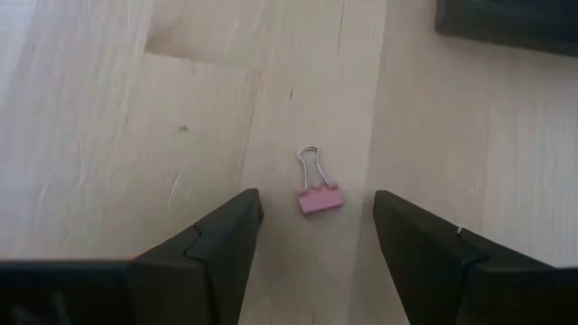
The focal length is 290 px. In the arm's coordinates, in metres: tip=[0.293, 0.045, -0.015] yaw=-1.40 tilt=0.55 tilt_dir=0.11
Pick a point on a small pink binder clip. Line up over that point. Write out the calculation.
Small pink binder clip: at (318, 195)
Spot straight below the gripper: (316, 210)
Error right in the image: about 0.000 m
Error up in the image: about 0.006 m
Image right, in the arm's axes = (cos(yaw), sin(yaw)) = (cos(-1.40), sin(-1.40)) = (0.170, -0.985)
Image up, in the arm's axes = (-sin(yaw), cos(yaw)) = (0.985, 0.170)
Move = error right * image right + error up * image up = 0.000 * (0.170, -0.985) + 0.006 * (0.985, 0.170) = (0.006, 0.001) m
Target = tip + move = (0.293, 0.045) + (0.006, 0.001) = (0.299, 0.046) m
Distance to move = sqrt(0.006^2 + 0.001^2) = 0.006 m
Lined up already (within 0.02 m)? 0.006 < 0.02, so yes
